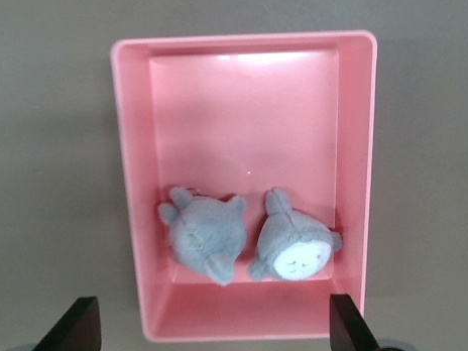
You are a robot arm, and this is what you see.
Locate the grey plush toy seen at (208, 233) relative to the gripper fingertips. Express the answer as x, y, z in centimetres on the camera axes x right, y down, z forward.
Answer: (-2.5, 2.2, 27.0)
